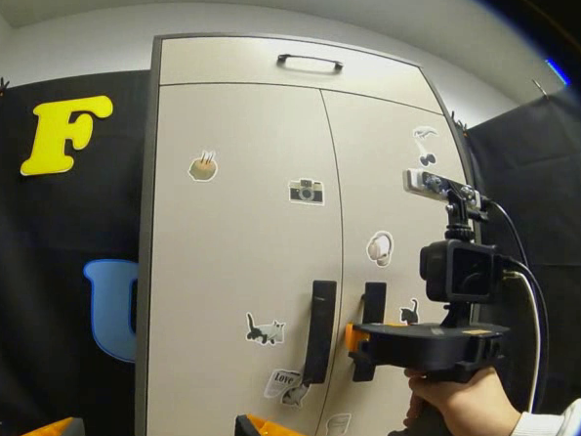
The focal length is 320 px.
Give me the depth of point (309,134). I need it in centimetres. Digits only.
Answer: 47.0
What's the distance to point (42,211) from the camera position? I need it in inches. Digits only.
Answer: 27.1
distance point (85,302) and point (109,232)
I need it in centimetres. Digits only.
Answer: 23.8
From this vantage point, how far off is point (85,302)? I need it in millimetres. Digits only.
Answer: 675
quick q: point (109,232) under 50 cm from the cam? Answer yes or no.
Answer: No.
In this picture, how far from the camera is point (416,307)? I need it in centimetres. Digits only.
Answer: 44.0
